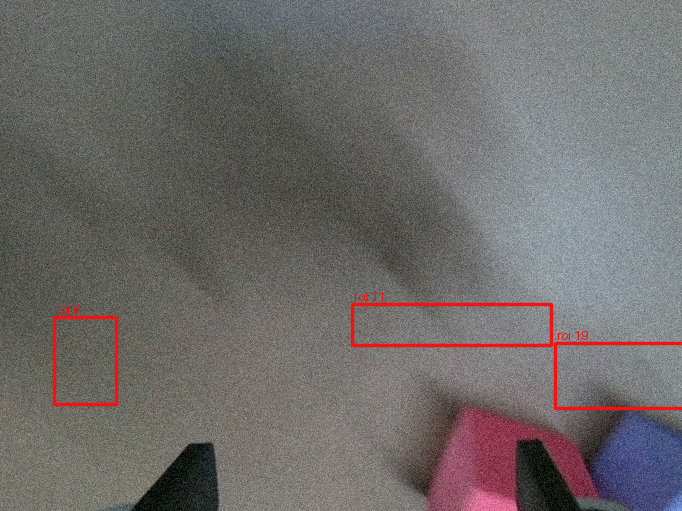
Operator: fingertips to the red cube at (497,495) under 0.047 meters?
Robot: No
